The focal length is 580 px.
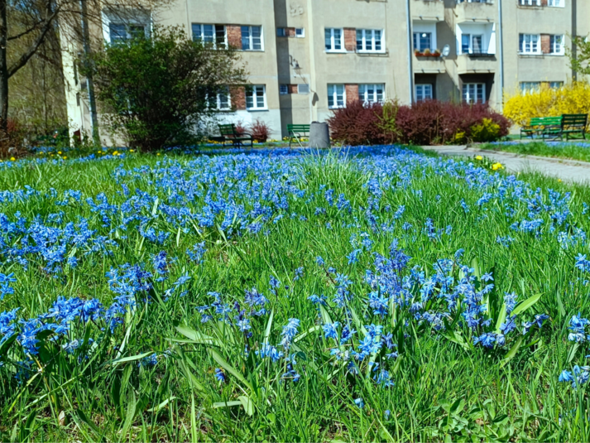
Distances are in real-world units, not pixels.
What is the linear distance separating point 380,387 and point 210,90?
13.1m

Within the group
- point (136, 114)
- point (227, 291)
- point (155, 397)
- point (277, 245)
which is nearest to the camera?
point (155, 397)

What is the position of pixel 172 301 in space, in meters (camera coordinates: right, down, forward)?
(-0.56, 0.37, 2.64)

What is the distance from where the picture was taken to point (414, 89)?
38.9 metres

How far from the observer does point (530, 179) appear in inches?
260

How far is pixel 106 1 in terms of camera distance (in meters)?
20.3

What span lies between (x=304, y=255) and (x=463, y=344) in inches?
59.6

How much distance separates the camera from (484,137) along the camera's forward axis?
23.7 metres

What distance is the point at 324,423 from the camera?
6.31ft

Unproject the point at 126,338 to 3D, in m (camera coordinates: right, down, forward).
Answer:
(-0.62, 0.43, 2.11)

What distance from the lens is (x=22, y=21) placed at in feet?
71.4

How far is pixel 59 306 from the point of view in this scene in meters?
2.06

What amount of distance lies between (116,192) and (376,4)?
3498 cm

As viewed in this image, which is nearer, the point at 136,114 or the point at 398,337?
the point at 398,337

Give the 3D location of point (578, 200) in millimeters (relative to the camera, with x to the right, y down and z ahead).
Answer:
(2488, -182, 5113)

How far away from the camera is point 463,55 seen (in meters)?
38.7

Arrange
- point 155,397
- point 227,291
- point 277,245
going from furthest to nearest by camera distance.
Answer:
1. point 277,245
2. point 227,291
3. point 155,397

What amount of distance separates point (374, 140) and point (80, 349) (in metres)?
22.3

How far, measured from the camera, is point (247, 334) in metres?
2.23

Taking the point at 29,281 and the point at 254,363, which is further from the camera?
the point at 29,281

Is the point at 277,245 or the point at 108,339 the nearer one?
the point at 108,339

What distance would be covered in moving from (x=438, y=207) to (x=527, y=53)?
4075 centimetres

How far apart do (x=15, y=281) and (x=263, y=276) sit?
1.19 meters
